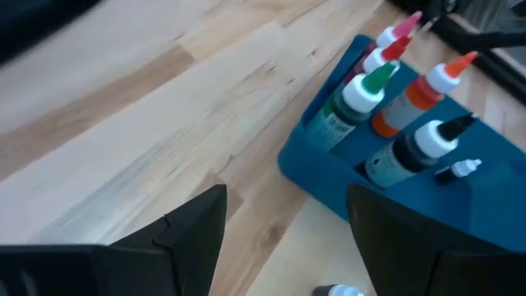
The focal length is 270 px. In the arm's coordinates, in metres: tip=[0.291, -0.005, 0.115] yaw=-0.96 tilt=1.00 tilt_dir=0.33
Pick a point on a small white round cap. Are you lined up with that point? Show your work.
Small white round cap: pixel (442, 82)
Where the gripper would land if it went straight down: (215, 257)
Offset right in the image ≈ 0.178 m
Offset up in the image ≈ 0.153 m
Image right, in the arm's axes = (cos(yaw), sin(yaw)) = (cos(-0.96), sin(-0.96)) = (0.574, -0.819)
Image up, in the arm's axes = (-sin(yaw), cos(yaw)) = (0.819, 0.574)
Move = offset right × image right + offset up × image up = 0.178 × (0.574, -0.819) + 0.153 × (0.819, 0.574) = (0.227, -0.058) m
Goal = tip + move = (0.291, -0.005) + (0.227, -0.058) = (0.518, -0.063) m
Distance to move = √(0.227² + (-0.058)²) = 0.234 m
Lined up (within 0.02 m)? 0.234 ≥ 0.02, so no
